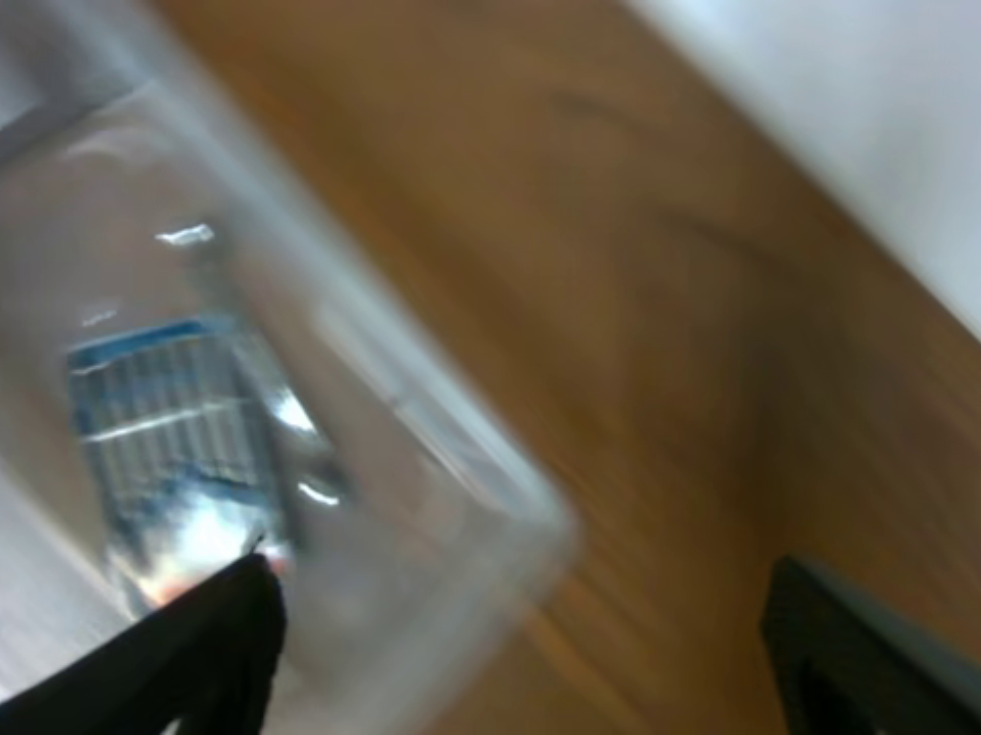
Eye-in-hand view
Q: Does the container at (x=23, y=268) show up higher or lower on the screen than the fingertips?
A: higher
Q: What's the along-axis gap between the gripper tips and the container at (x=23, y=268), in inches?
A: 10.1 inches
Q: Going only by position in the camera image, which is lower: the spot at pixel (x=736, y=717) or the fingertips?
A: the spot at pixel (x=736, y=717)
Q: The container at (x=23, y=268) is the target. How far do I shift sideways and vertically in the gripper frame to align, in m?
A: 0.258 meters to the left, then 0.025 meters down
